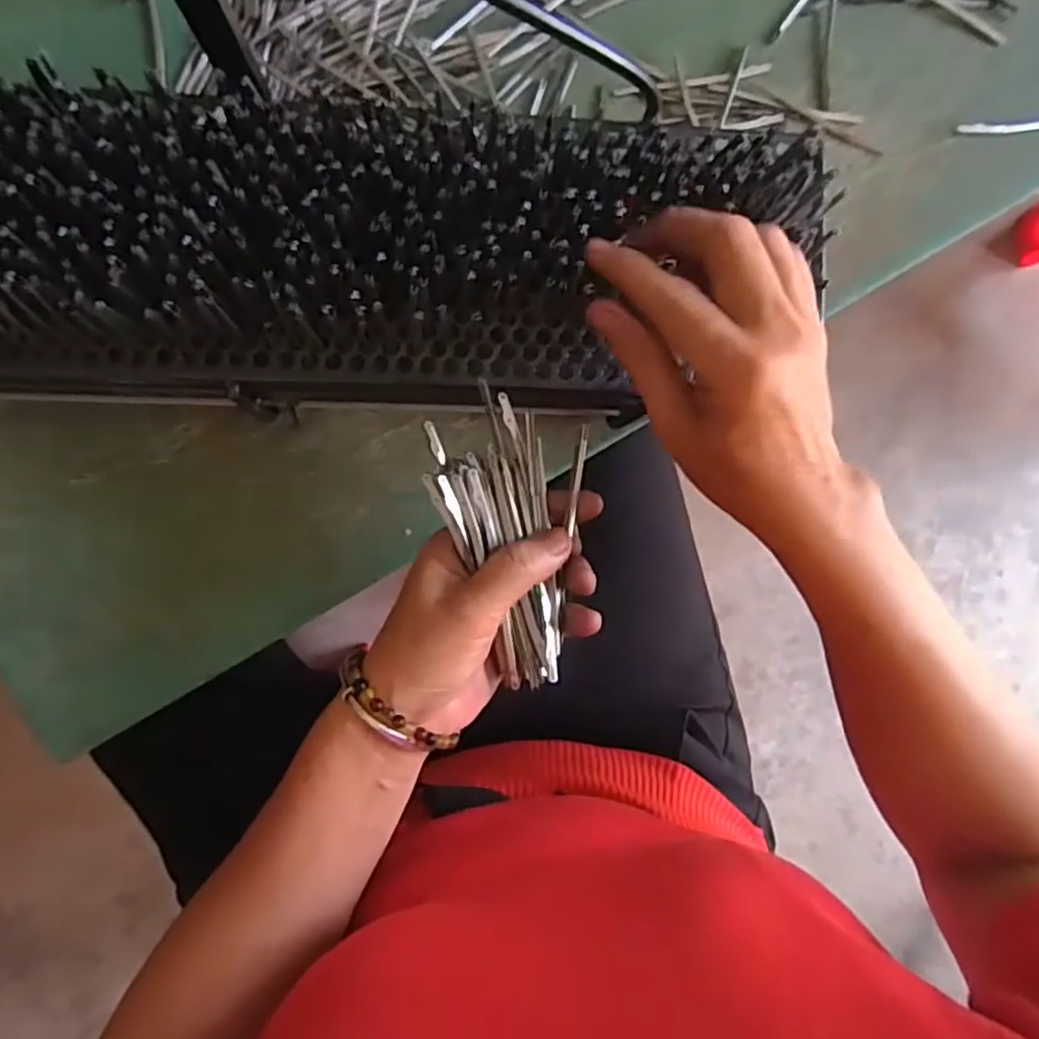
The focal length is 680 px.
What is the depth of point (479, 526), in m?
0.30
